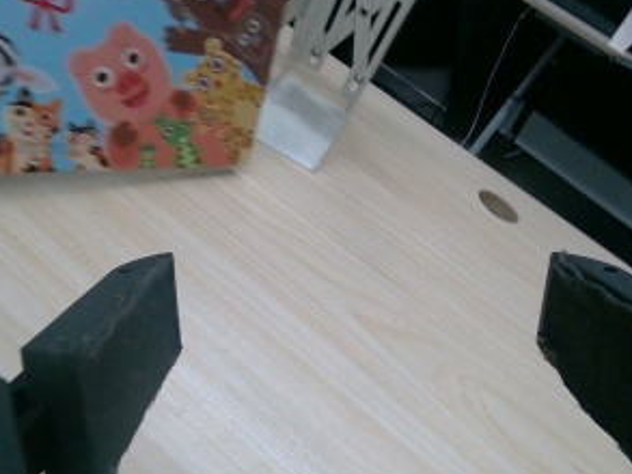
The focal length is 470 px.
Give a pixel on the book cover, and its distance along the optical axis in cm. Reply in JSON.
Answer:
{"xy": [59, 76], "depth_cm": 22.9}

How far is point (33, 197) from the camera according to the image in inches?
9.65

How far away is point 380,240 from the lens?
13.92 inches

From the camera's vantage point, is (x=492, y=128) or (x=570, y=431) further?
(x=492, y=128)

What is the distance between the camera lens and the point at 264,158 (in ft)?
1.194

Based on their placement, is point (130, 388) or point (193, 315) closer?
point (130, 388)

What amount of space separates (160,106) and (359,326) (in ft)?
0.568

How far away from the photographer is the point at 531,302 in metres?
0.386

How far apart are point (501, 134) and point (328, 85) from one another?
1.726m

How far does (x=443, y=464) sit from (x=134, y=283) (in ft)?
0.696

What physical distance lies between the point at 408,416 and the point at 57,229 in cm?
20.7

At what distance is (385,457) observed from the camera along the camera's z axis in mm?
224

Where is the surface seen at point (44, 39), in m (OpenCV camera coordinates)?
(-0.125, -0.091, 0.218)

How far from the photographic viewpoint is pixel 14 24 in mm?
207

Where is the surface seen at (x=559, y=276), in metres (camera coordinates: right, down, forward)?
(0.048, 0.008, 0.091)

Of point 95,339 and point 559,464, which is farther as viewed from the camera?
point 559,464

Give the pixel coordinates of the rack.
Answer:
[331, 52]

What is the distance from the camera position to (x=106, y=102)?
25.0 centimetres

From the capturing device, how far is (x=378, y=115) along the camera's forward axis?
52.8 cm
